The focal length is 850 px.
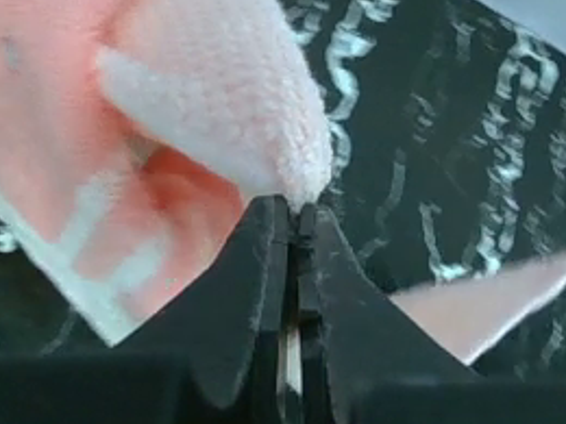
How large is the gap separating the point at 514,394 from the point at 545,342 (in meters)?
0.58

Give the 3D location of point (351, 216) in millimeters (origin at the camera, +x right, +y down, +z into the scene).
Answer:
(43, 2, 534)

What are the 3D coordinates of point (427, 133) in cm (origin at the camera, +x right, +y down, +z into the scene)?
(9.7, -5.3, 56.2)

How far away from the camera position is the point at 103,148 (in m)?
0.21

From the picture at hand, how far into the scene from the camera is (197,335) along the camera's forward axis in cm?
8.7

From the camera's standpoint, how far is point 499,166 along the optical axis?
1.907ft

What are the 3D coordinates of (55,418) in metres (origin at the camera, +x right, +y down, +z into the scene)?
(-0.009, 0.008, 0.034)

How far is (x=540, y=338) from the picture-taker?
1.908 ft

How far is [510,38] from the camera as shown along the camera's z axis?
1.955 feet

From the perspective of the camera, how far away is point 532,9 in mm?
579

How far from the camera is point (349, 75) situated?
0.54m

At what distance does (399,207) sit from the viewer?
1.800ft

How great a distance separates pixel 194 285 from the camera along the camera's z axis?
103 millimetres
